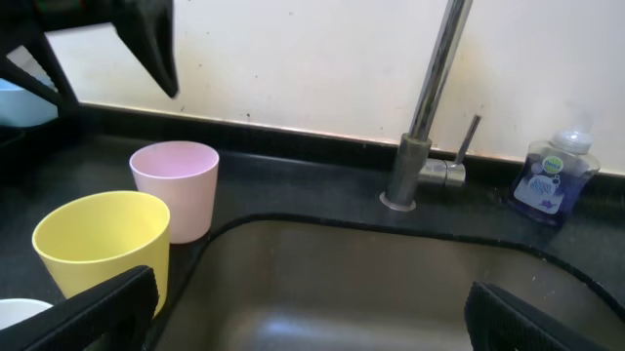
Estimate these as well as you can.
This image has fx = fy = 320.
(1) Assuming camera axes x forward, y left, z up, what's the position vector of the pink cup with respect to the gripper fingertips, in cm?
Solution: (20.2, 13.3, 4.3)
(2) Compute the offset of the soap bottle from the fingertips (where they meet when closed) in the camera frame, x forward, y left, z up, in cm.
Solution: (26.3, -28.3, 4.4)
(3) Find the displacement vector from the gripper fingertips to the faucet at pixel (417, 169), in cm, with components along the camera axes, x forward, y left, z up.
Solution: (25.5, -11.6, 4.1)
